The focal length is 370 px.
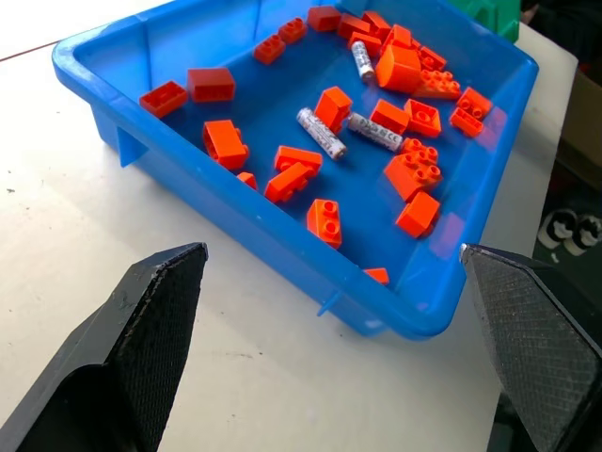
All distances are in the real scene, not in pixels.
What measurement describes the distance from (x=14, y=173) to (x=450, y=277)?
0.743ft

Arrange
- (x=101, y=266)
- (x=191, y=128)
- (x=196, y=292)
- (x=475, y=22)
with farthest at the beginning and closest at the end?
(x=475, y=22)
(x=191, y=128)
(x=101, y=266)
(x=196, y=292)

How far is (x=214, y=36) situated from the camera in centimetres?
25.6

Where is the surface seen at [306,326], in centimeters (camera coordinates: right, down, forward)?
(0.3, 5.3, 20.1)

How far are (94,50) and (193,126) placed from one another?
70mm

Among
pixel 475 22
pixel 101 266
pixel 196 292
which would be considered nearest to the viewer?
pixel 196 292

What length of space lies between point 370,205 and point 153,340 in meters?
0.21

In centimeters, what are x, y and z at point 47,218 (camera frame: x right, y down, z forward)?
(-12.7, -0.5, 18.6)

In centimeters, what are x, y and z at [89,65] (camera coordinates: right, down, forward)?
(-10.6, -8.2, 18.6)

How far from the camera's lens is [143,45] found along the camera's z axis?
208 mm

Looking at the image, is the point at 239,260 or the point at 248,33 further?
the point at 248,33

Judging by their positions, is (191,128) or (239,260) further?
(191,128)

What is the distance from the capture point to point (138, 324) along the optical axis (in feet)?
0.20

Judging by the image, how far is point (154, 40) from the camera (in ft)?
0.70

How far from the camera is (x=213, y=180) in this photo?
162mm

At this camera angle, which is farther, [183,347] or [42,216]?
[42,216]

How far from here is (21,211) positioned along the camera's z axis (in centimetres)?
18.4

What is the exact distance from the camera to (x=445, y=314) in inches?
6.36

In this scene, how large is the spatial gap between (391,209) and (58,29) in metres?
0.26

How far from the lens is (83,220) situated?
0.19 m

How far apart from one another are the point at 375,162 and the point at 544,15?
2.698 feet

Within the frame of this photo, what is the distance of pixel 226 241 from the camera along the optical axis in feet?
0.69

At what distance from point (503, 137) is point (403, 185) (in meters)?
0.08
